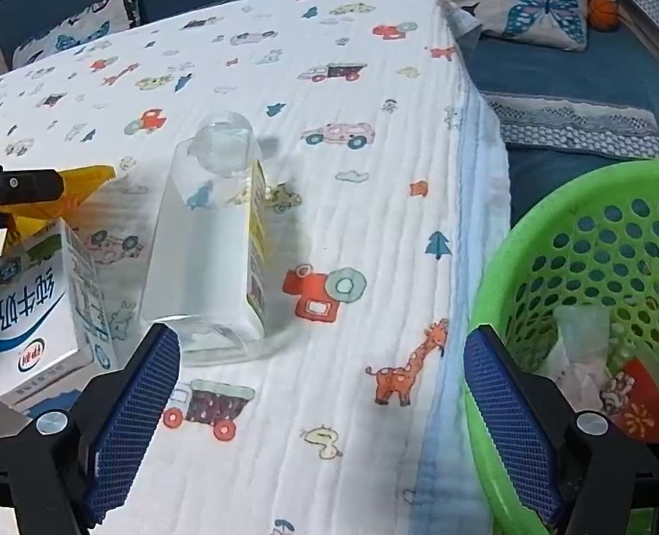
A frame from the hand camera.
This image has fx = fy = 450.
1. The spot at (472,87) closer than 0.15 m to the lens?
no
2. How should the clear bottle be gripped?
Grip it gently around its sides so that the thin plastic isn't crushed.
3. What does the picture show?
A gripper's two jaws reach over a white cloth printed with animals and vehicles, with a clear bottle and a carton on it and a green basket to the right.
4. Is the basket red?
No, the basket is green.
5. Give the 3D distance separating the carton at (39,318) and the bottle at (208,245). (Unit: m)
approximately 0.103 m
